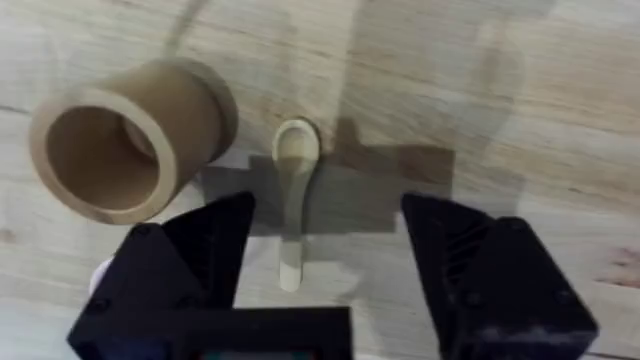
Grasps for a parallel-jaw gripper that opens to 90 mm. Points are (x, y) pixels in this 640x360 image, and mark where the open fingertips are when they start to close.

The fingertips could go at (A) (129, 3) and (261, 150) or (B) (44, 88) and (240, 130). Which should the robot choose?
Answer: B

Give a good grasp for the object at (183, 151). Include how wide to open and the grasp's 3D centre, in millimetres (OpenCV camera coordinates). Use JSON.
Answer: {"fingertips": [[81, 59], [196, 203]], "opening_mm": 79, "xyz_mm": [-83, -18, 168]}

